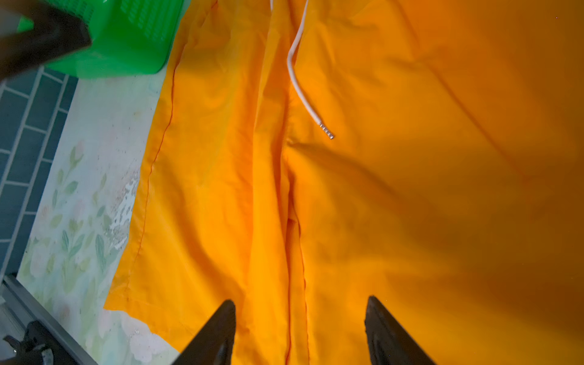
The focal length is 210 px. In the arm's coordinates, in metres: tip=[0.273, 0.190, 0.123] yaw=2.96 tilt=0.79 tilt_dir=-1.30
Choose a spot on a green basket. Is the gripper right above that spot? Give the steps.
Green basket: at (132, 27)
Going straight down, the gripper lands at: (338, 275)
Offset right in the image ~ -0.269 m
Offset up in the image ~ 0.312 m
Image right, in the arm's axes = (cos(yaw), sin(yaw)) = (cos(2.96), sin(2.96)) = (-0.984, 0.181)
Image up, in the arm's axes = (-sin(yaw), cos(yaw)) = (-0.181, -0.984)
Move = offset right * image right + offset up * image up = -0.269 * (-0.984, 0.181) + 0.312 * (-0.181, -0.984) = (0.208, -0.356) m
Goal = tip + move = (0.273, 0.190) + (0.208, -0.356) = (0.481, -0.166) m
Length of the move = sqrt(0.208**2 + (-0.356)**2) = 0.412 m
Lined up (within 0.02 m)? 0.412 >= 0.02, so no
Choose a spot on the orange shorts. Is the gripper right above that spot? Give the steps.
Orange shorts: at (426, 212)
Going straight down, the gripper lands at: (338, 275)
Offset right in the image ~ 0.073 m
Offset up in the image ~ 0.049 m
Image right, in the arm's axes = (cos(yaw), sin(yaw)) = (cos(2.96), sin(2.96)) = (-0.984, 0.181)
Image up, in the arm's axes = (-sin(yaw), cos(yaw)) = (-0.181, -0.984)
Move = offset right * image right + offset up * image up = 0.073 * (-0.984, 0.181) + 0.049 * (-0.181, -0.984) = (-0.081, -0.035) m
Goal = tip + move = (0.273, 0.190) + (-0.081, -0.035) = (0.192, 0.155) m
Length of the move = sqrt((-0.081)**2 + (-0.035)**2) = 0.088 m
Lined up (within 0.02 m)? 0.088 >= 0.02, so no
